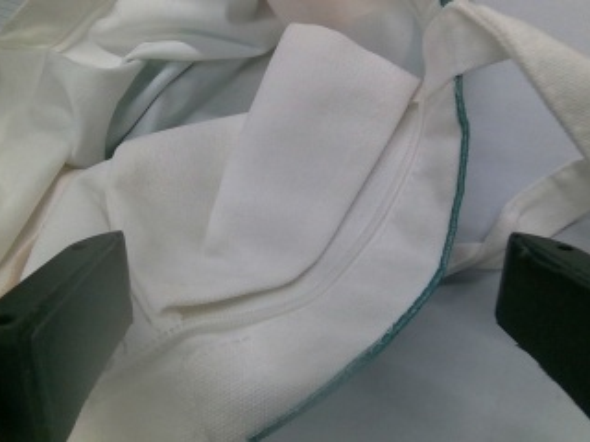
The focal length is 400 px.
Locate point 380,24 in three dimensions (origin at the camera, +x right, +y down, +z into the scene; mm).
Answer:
(40, -93, 191)

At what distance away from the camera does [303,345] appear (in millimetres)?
114

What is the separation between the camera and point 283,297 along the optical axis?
137mm

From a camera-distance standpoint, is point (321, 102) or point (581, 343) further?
point (321, 102)

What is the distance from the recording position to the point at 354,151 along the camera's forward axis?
158 millimetres

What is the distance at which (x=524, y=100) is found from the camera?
22.9 cm

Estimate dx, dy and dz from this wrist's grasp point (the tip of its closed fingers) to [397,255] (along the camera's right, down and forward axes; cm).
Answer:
(3.1, 0.5, 2.5)

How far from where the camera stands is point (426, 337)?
0.578ft

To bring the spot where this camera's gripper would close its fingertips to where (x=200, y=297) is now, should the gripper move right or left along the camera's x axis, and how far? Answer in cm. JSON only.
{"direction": "left", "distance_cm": 3.5}

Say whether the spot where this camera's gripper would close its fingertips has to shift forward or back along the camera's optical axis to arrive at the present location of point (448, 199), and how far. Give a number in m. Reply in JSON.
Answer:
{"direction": "forward", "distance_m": 0.024}

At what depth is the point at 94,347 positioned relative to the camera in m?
0.07

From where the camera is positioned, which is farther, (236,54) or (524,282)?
(236,54)

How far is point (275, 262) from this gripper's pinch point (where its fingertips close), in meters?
0.04

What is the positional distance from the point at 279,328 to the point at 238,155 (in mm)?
80

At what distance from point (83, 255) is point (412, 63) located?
0.499 ft

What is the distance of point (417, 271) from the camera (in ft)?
0.43

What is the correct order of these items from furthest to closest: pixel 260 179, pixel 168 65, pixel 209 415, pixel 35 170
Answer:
pixel 168 65 → pixel 35 170 → pixel 260 179 → pixel 209 415

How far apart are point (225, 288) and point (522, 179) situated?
15.9cm

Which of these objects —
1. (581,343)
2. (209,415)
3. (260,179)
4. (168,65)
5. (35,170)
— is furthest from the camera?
(168,65)

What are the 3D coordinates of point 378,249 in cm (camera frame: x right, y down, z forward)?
(2.9, 1.0, 14.1)

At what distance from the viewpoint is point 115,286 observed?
8.4 centimetres

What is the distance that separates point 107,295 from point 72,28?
0.864ft

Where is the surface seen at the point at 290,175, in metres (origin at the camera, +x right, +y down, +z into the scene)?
(-0.002, -0.018, 0.161)

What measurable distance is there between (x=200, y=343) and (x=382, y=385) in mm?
93

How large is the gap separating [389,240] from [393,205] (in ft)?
0.05

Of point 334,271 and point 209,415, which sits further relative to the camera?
point 334,271

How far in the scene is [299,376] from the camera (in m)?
0.11
